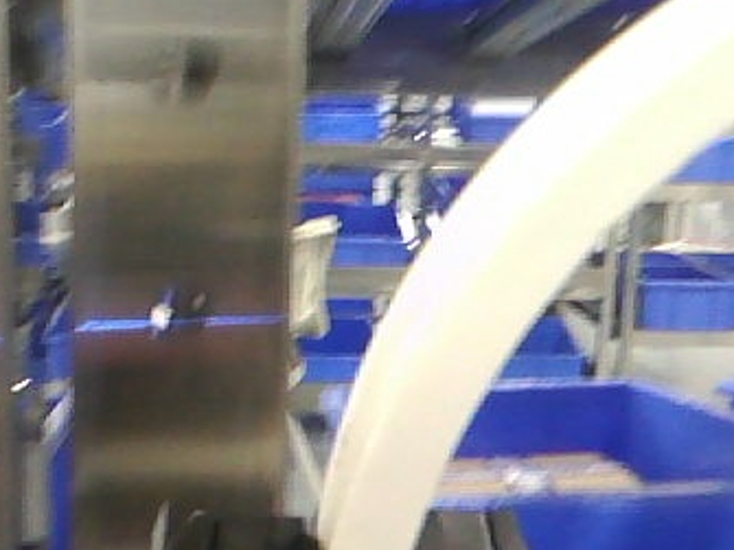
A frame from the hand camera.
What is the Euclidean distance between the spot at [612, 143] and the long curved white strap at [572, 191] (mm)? 5 mm
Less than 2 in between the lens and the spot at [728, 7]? no
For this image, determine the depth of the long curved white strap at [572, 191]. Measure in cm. 9.6 cm
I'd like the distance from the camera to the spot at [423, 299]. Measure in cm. 10.3 cm
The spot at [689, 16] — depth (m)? 0.098 m
